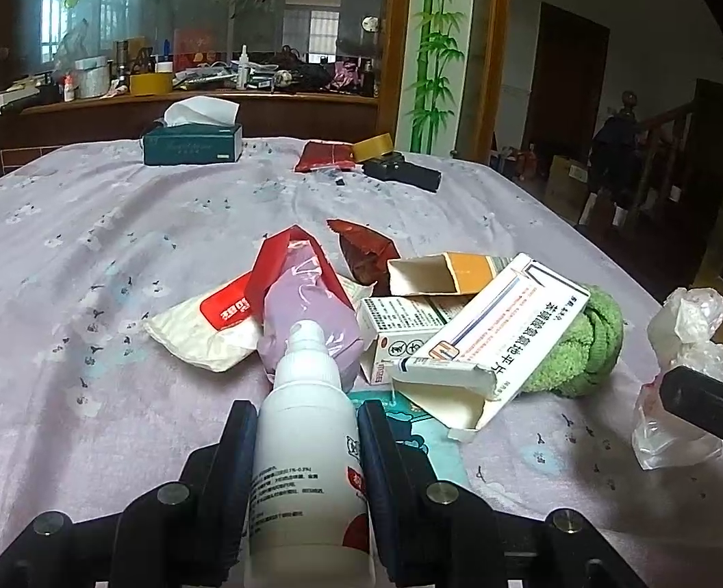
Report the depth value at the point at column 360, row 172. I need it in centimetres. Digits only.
60.4

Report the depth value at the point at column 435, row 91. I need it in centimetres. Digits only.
105.2

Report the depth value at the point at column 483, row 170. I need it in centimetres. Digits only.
74.9

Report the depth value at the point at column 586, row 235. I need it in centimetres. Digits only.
288.1

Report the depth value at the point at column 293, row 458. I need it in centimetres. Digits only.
9.4

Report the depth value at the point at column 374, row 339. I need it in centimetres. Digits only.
20.9

